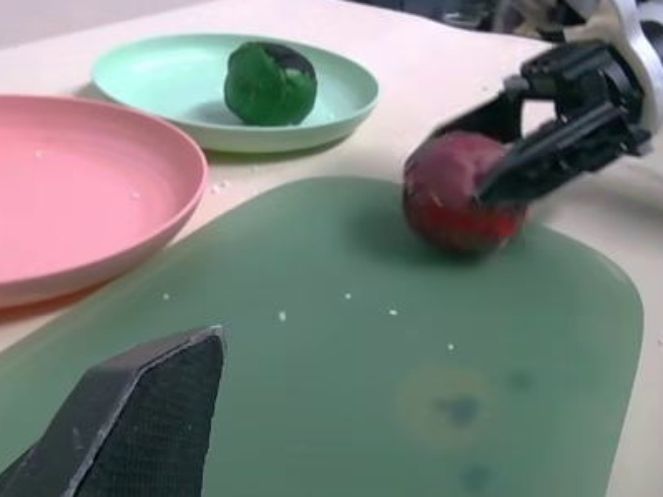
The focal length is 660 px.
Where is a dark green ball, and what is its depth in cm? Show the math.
Location: (271, 82)
Endpoints: (225, 83), (316, 83)
Size in the image = 316 - 225 = 91 px
True size ≈ 5.8 cm
Depth = focal length × true size / size in the image = 660 × 5.8 / 91 = 42.1 cm
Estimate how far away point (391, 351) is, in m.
0.26
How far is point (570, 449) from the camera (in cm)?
23.3
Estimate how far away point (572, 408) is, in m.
0.25
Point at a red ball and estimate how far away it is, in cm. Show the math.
Location: (446, 172)
Endpoints: (439, 137), (479, 255)
Size in the image = √((479 - 439)² + (255 - 137)²) = 125 px
True size ≈ 5.9 cm
Depth = focal length × true size / size in the image = 660 × 5.9 / 125 = 31.2 cm
